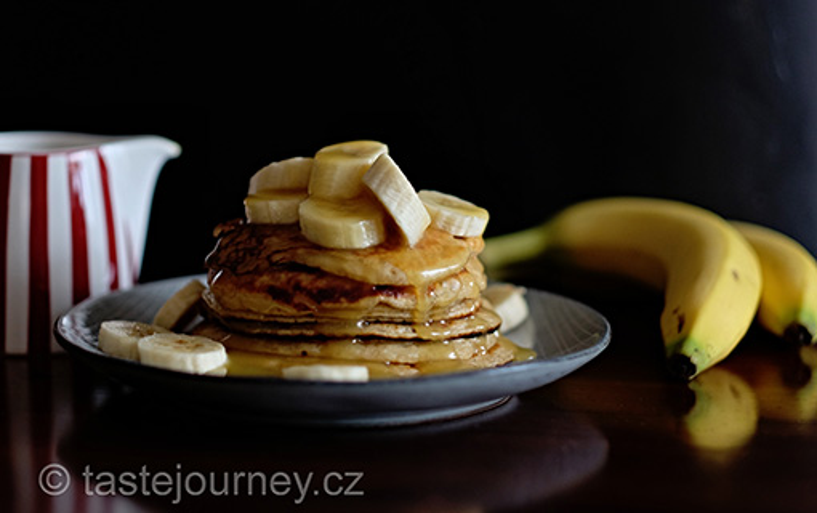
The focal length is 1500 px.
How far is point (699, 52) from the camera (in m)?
0.81
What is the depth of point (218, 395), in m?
0.50
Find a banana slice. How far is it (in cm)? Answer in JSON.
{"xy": [398, 197], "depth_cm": 54.4}
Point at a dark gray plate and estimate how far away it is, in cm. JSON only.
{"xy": [343, 403], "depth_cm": 49.6}
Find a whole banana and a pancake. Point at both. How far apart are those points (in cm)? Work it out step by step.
Whole banana: pixel (660, 262), depth ≈ 73.2 cm
Pancake: pixel (351, 302), depth ≈ 53.4 cm
Offset in the image plane ≈ 14.4 cm
Depth offset = 73.2 - 53.4 = 19.8 cm
Total distance = √(offset in the image plane² + depth offset²) = √(14.4² + 19.8²) = 24.5 cm
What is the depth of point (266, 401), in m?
0.50
